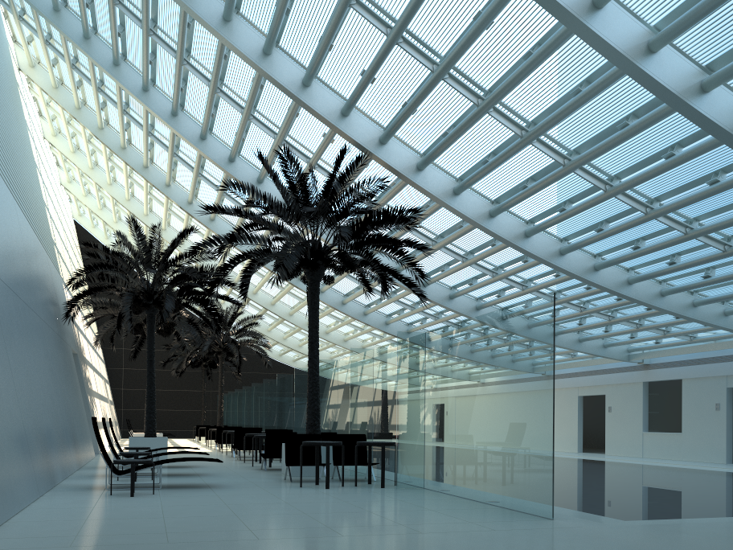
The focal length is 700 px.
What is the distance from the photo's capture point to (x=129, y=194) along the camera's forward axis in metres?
31.2

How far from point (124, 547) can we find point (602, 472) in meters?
13.6

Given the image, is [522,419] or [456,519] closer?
[456,519]

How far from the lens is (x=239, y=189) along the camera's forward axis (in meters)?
14.2

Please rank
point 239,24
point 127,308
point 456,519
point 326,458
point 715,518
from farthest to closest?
1. point 127,308
2. point 239,24
3. point 326,458
4. point 715,518
5. point 456,519

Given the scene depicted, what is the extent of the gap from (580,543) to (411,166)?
10.6 metres

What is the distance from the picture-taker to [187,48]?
1784 cm

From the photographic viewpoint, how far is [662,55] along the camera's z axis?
10.2 meters

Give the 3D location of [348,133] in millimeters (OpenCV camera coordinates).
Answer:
(-377, -2866, 15355)

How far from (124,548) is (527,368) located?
5.19 m

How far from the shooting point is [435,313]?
25.6 metres

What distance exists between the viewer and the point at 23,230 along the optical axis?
50.4 ft

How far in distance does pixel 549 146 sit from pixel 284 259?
5187 millimetres

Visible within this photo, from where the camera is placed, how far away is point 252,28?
15.3 metres

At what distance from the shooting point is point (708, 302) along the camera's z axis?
16846 millimetres

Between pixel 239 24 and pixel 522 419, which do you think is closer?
pixel 522 419

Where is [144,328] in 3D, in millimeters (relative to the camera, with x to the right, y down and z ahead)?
(-7886, 1883, 24917)

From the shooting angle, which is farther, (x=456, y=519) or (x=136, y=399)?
(x=136, y=399)

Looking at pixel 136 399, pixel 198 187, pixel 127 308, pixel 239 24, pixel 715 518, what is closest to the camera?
pixel 715 518

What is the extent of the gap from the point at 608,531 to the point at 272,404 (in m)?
19.1

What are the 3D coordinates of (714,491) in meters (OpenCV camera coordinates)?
(6.15, 3.77, 11.91)

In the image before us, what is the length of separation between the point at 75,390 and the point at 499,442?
529 inches

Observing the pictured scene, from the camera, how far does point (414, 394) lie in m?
11.7
